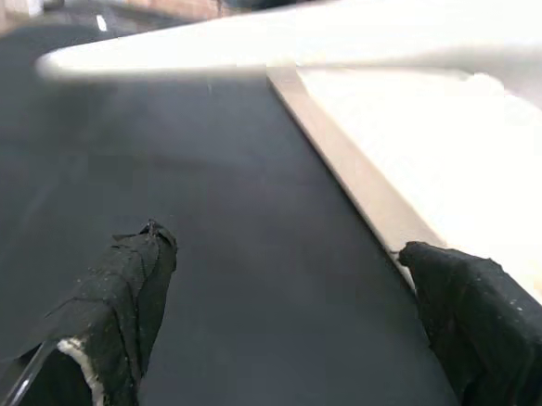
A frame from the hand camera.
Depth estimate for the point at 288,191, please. Depth: 323 mm.
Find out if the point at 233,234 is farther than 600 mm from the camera No
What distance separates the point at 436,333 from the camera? 85 mm, roughly.
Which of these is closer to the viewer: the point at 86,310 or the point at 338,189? Closer: the point at 86,310
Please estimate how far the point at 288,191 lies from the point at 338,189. My estimate is 54 mm.
